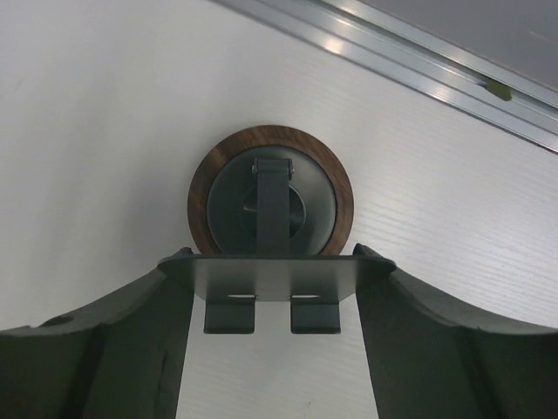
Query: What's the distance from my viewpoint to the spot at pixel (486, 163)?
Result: 201mm.
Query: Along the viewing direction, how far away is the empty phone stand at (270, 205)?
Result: 155mm.
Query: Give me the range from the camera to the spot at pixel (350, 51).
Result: 190mm.
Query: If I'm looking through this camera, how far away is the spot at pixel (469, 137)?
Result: 199mm.
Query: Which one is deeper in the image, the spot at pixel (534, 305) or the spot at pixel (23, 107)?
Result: The spot at pixel (534, 305).
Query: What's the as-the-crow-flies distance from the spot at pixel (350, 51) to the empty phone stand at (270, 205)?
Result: 104mm.
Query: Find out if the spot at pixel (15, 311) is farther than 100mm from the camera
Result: Yep.
